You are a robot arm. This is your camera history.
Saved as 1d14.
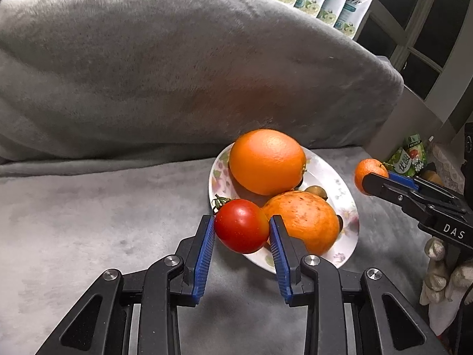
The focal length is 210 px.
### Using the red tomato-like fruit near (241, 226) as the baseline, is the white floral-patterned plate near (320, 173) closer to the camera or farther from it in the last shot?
farther

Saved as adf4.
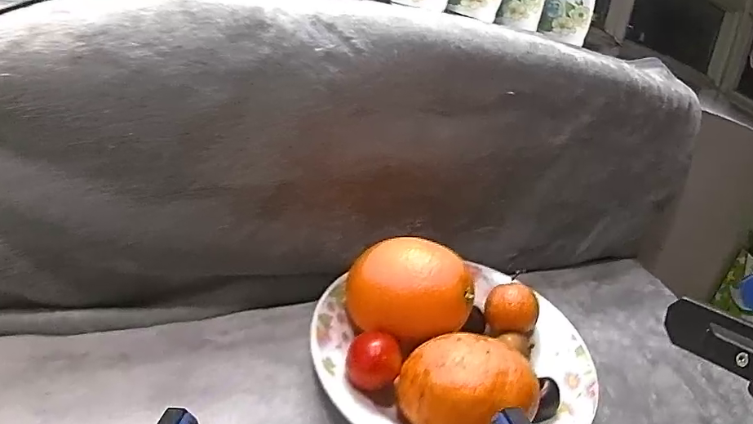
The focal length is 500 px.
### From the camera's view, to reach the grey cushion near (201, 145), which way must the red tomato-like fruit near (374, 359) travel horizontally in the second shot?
left

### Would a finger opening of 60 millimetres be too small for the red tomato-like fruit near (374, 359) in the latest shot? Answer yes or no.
no

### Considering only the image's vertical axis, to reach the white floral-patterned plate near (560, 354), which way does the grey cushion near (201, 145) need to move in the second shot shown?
down

